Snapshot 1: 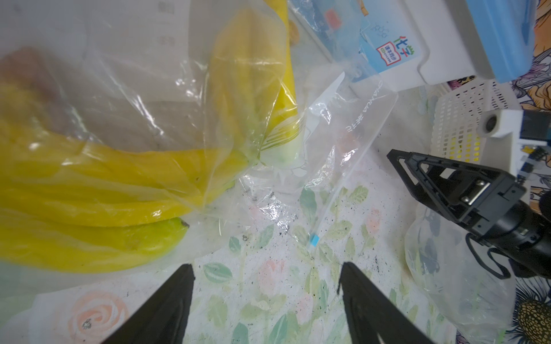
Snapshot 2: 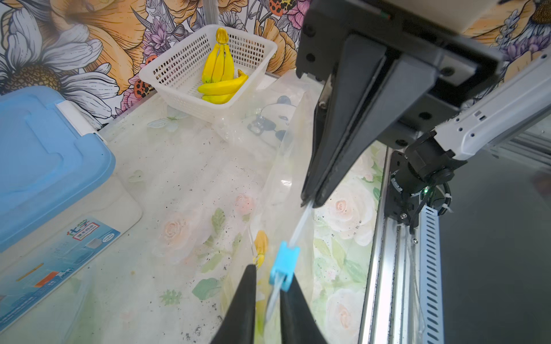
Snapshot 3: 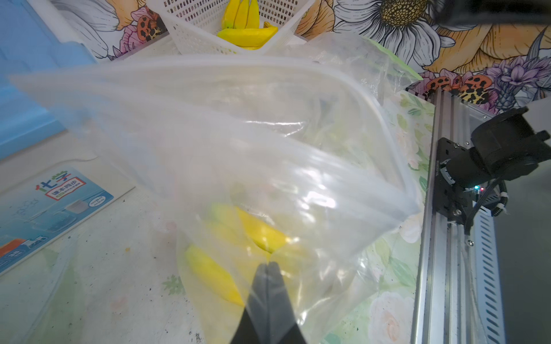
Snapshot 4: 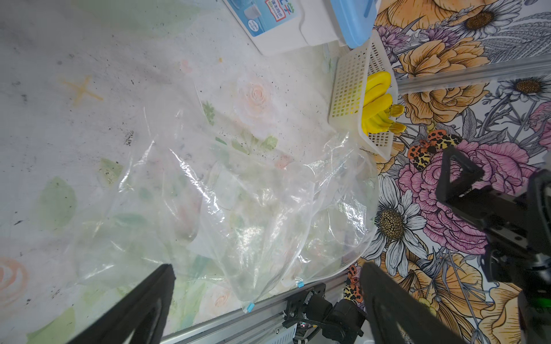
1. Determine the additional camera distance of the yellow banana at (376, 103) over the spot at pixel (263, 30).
Roughly 9.9 inches.
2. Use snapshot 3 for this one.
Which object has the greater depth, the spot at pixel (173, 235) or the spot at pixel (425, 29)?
Farther: the spot at pixel (425, 29)
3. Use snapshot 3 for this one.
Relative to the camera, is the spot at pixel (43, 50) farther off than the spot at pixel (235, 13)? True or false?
false
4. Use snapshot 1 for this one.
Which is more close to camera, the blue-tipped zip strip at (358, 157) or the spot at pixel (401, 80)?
Pretty sure it's the spot at pixel (401, 80).
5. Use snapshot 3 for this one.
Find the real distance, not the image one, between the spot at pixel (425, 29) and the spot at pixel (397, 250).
21.9 inches or so.
